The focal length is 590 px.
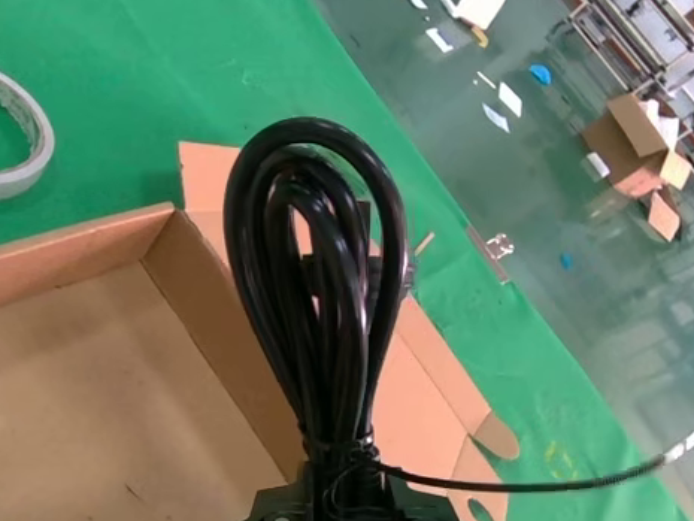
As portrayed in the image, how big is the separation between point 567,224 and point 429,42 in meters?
1.23

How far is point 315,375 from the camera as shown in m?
0.14

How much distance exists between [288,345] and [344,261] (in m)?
0.03

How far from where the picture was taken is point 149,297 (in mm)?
339

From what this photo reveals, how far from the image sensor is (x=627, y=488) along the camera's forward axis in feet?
1.91

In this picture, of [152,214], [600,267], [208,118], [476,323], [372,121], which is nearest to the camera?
[152,214]

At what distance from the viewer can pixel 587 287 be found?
288.3 cm

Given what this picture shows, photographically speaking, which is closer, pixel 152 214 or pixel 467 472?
pixel 152 214

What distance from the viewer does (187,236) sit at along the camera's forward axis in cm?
33.0

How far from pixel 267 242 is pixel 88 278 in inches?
8.73

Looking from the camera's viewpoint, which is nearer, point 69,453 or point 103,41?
point 69,453

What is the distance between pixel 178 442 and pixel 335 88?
0.44 metres

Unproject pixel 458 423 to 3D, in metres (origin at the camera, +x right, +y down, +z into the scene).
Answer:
(0.087, 0.127, 0.460)

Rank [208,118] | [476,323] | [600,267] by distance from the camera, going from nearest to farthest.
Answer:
1. [208,118]
2. [476,323]
3. [600,267]

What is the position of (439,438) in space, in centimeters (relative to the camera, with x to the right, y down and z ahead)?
(6.6, 12.7, 42.1)

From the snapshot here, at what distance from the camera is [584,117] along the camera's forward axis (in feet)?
14.55

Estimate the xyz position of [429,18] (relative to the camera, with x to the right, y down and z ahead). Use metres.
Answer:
(0.468, -1.389, 3.387)

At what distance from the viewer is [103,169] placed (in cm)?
37.0

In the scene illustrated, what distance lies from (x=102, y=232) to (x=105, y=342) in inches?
2.43

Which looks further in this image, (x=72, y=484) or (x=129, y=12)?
(x=129, y=12)

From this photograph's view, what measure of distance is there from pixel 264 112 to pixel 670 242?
176.74 inches

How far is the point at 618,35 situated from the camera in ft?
17.75

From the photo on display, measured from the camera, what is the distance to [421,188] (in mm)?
637
